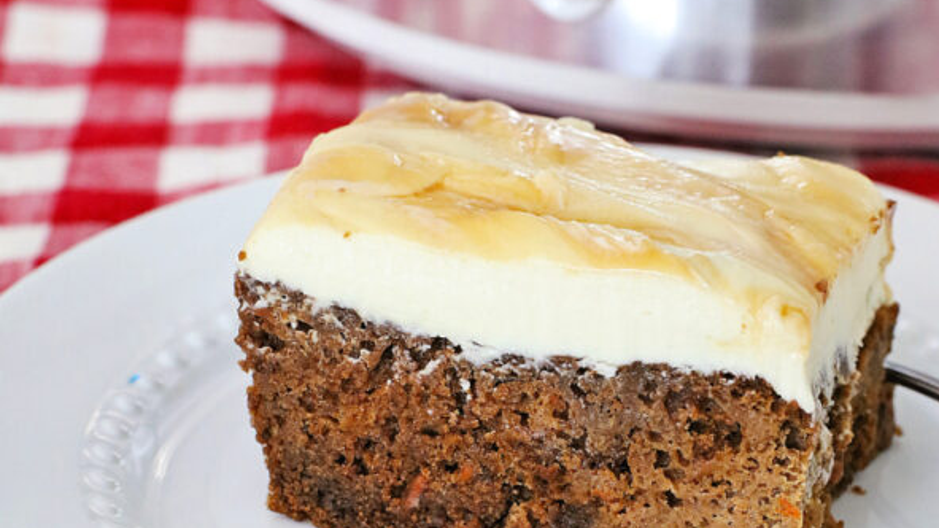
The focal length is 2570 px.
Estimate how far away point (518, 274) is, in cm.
40.5
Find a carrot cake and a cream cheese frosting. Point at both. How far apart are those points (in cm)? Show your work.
Carrot cake: pixel (569, 352), depth ≈ 41.1 cm
Cream cheese frosting: pixel (579, 245), depth ≈ 40.2 cm
Gap in the image plane ≈ 1.6 cm
Depth gap = 41.1 − 40.2 = 0.9 cm
Total distance = √(gap in the image plane² + depth gap²) = √(1.6² + 0.9²) = 1.8 cm
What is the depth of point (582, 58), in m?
0.53
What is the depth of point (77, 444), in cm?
43.3
